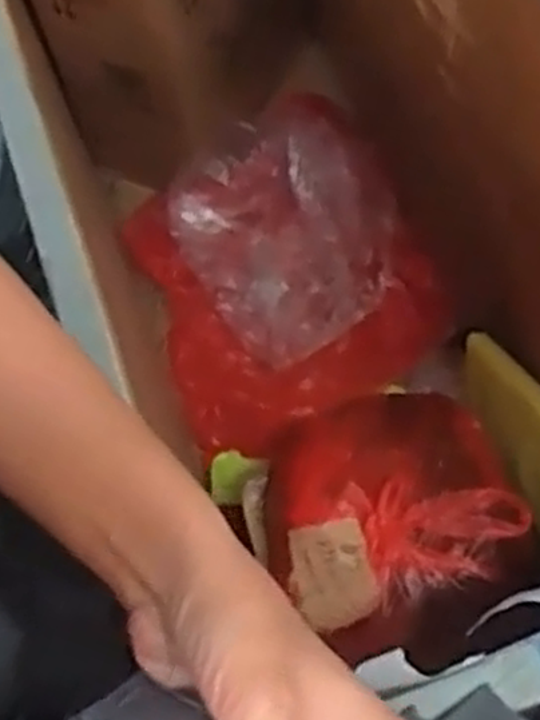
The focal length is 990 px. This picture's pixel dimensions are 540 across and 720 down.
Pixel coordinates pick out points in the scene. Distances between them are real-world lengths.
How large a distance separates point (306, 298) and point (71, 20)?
19.55 inches

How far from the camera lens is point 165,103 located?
55.03 inches

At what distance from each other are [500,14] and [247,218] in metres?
0.70

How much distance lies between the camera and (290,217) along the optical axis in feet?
4.87

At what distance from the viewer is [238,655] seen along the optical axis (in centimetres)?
29.2

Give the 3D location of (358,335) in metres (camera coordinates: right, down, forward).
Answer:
(0.129, -0.035, 1.419)

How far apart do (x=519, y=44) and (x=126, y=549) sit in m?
0.66

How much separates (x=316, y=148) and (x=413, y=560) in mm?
754

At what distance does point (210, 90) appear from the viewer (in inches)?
55.26

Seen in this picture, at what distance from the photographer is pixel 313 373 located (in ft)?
4.64

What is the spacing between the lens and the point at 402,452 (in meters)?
1.10

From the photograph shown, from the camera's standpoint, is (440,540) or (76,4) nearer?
(440,540)

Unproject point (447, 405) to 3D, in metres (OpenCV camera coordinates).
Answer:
(0.205, 0.052, 1.132)

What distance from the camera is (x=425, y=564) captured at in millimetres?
951

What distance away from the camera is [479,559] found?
95.7cm

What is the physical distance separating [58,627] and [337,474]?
2.042 ft

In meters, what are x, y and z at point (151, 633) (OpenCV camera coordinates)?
(-0.039, 0.091, 0.329)

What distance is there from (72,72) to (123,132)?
0.383 ft

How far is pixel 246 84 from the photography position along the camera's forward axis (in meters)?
1.47
